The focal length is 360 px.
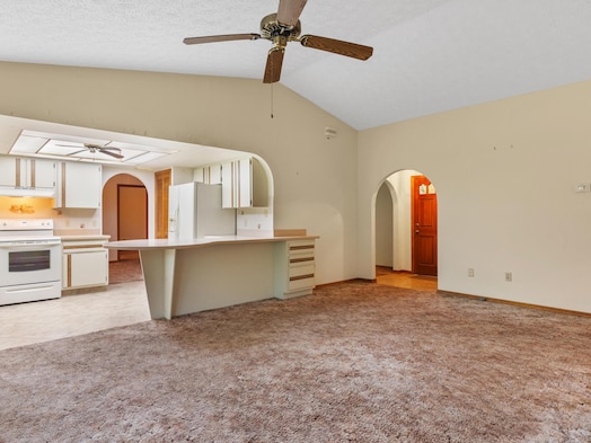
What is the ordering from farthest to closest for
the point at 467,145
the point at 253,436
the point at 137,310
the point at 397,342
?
the point at 467,145 → the point at 137,310 → the point at 397,342 → the point at 253,436

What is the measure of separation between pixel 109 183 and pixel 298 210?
5.97 metres

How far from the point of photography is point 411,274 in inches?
302

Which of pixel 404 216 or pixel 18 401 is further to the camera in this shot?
pixel 404 216

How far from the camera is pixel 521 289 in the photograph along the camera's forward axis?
4964 mm

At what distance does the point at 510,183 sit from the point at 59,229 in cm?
670

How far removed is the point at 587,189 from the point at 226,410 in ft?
15.4

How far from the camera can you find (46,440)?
1850 mm

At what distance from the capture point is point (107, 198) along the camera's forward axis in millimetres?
8942

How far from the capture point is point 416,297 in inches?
215

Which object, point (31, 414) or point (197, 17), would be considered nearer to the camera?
point (31, 414)

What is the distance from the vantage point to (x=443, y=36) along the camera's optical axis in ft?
13.3

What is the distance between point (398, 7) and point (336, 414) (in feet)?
11.6

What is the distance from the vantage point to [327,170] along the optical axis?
6.21 meters

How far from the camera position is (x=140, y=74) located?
152 inches

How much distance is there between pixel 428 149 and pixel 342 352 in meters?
3.85

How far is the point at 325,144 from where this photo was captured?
20.3 ft

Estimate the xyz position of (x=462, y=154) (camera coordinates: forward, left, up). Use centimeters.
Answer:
(545, -244, 98)

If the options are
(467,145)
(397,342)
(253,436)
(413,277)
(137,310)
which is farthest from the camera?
(413,277)

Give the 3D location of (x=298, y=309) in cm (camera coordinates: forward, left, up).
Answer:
(467, -2, -113)

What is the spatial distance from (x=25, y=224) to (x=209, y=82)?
348cm

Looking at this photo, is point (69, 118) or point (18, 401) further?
point (69, 118)

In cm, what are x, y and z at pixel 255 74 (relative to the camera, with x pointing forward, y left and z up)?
(477, 55, 198)
